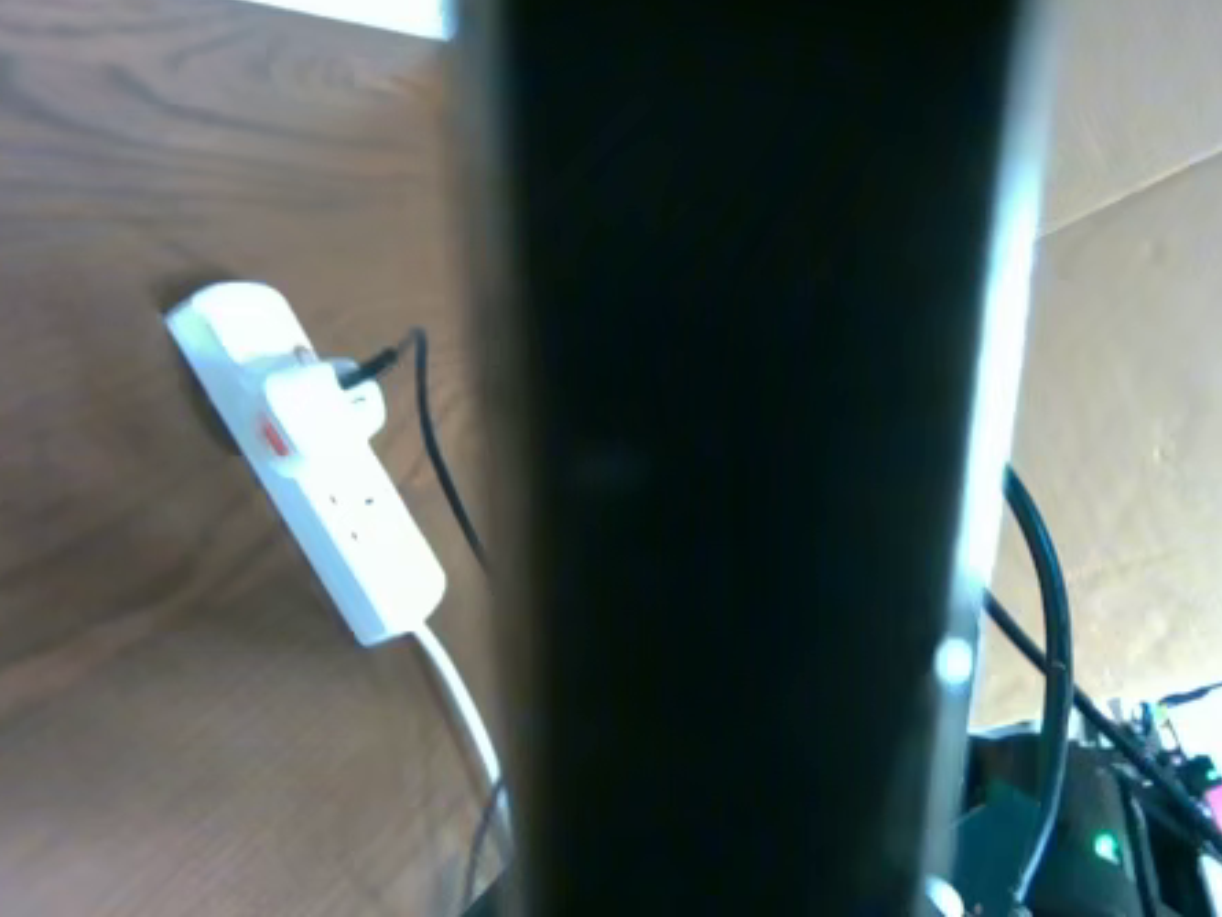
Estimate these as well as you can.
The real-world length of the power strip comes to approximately 20.6 cm.
